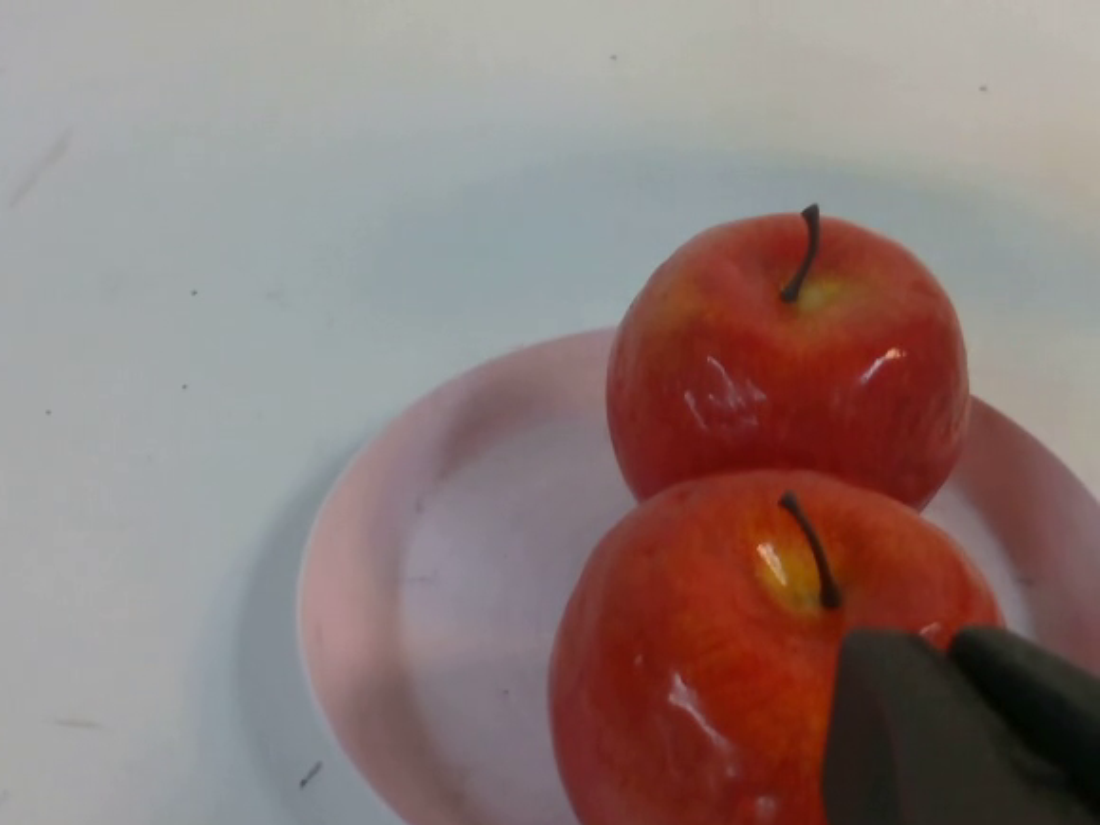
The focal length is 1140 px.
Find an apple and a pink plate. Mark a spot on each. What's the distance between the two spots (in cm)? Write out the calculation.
Apple: pixel (793, 340), depth ~ 22.6 cm
Pink plate: pixel (458, 531), depth ~ 29.8 cm
Offset across the image ~ 8.0 cm
Depth offset = 29.8 - 22.6 = 7.2 cm
Distance = sqrt(offset across the image**2 + depth offset**2) = sqrt(8.0**2 + 7.2**2) = 10.8 cm
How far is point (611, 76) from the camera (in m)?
0.493
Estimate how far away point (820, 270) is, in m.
0.239
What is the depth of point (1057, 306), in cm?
35.0
